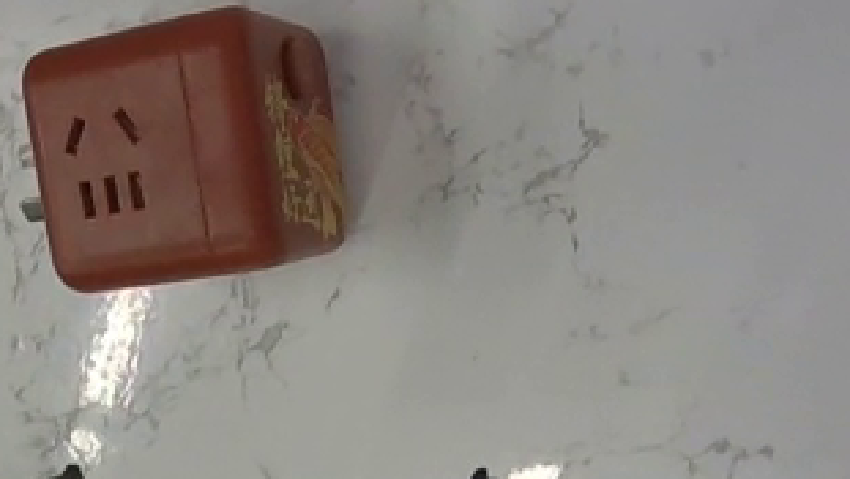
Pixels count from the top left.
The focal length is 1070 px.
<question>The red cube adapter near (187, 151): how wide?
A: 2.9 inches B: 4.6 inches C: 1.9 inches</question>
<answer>A</answer>
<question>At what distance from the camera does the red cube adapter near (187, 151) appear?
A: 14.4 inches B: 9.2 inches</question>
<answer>B</answer>
